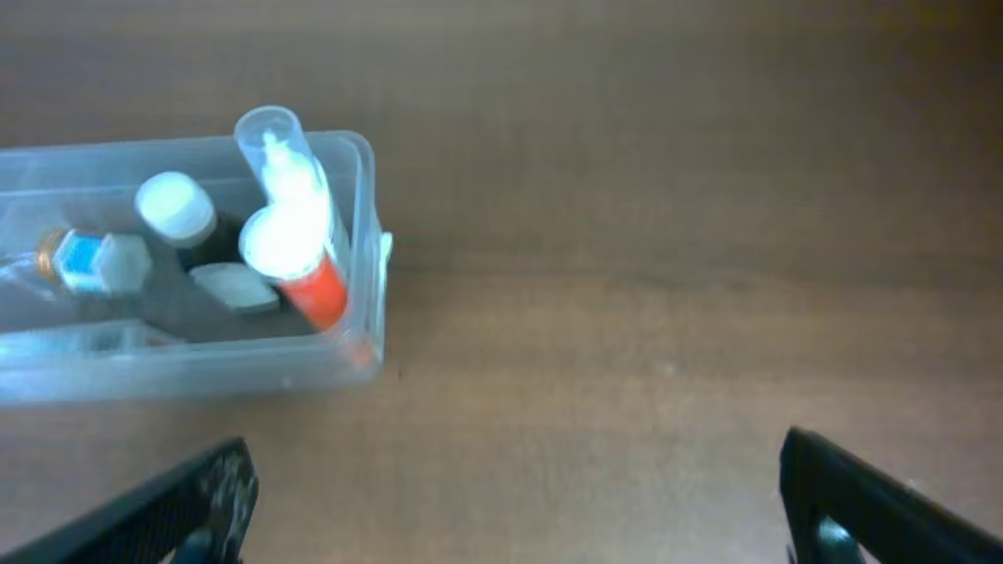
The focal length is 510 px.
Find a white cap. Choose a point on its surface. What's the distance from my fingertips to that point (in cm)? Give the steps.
Where the fingertips would meet: at (495, 466), depth ≈ 9.5 cm
White cap: at (176, 209), depth ≈ 25.4 cm
Ahead = object depth − fingertip depth = 25.4 − 9.5 = 15.9 cm
Right of the fingertips ≈ -16.1 cm
Down from the fingertips ≈ -7.1 cm
Distance = √(ahead² + right² + down²) = √(15.9² + (-16.1)² + (-7.1)²) = 23.7 cm
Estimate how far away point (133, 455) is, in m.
0.31
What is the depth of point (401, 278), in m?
0.36
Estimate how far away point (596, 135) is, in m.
0.42
